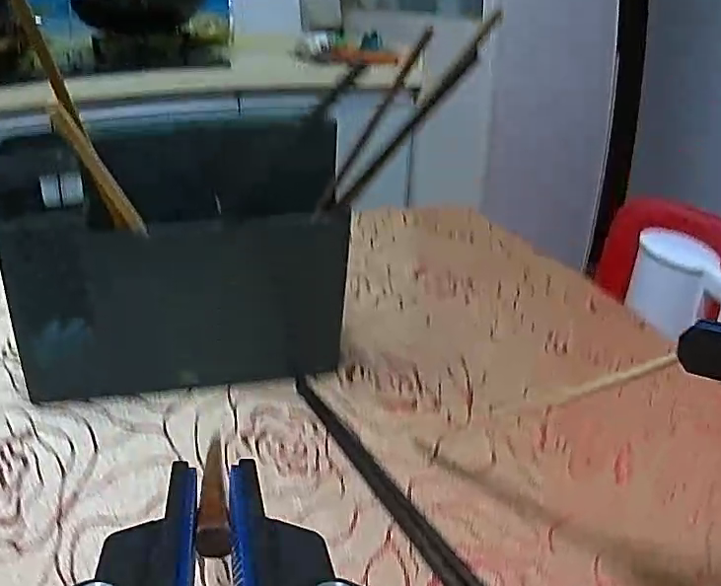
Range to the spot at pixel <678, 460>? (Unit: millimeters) 361
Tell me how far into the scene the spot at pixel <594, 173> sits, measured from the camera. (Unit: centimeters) 118.6
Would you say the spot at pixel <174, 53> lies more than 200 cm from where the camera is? nope
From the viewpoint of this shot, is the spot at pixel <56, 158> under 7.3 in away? nope
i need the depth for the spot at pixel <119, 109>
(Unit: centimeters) 105.5
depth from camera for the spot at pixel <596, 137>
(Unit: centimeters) 114.8
